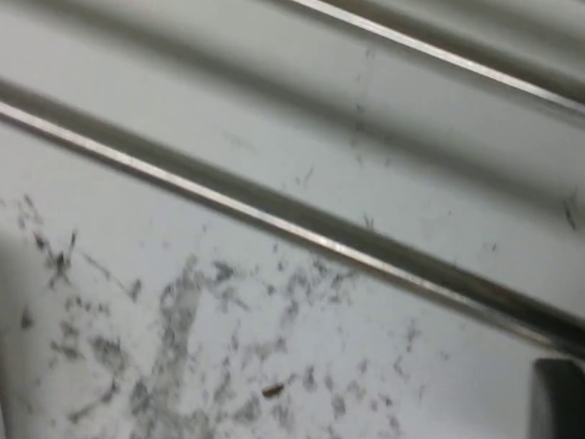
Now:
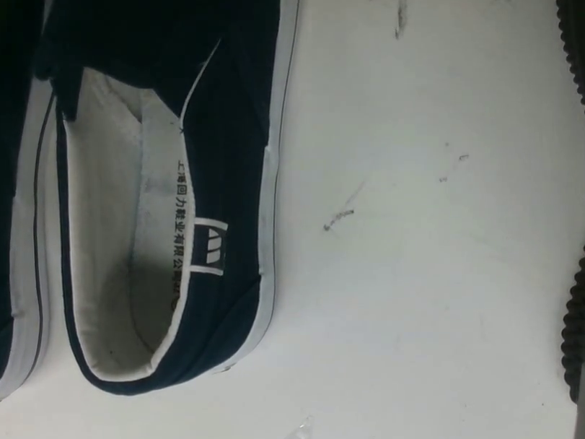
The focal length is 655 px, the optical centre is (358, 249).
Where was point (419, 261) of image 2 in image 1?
out of view
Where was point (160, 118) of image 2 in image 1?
out of view
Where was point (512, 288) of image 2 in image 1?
out of view
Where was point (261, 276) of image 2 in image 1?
out of view
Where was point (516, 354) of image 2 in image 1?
out of view
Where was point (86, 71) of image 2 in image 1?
out of view
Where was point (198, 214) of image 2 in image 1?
out of view
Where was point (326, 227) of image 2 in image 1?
out of view
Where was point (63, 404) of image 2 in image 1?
out of view
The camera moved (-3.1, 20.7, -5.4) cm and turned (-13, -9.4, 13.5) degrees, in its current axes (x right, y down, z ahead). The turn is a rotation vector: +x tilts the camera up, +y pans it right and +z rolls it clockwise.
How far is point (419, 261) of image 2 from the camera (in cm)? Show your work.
Match in image 1: out of view, so can't triangulate
Depth ~ 30.9 cm
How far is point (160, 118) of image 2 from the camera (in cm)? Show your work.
Match in image 1: out of view, so can't triangulate
Depth ~ 31.0 cm
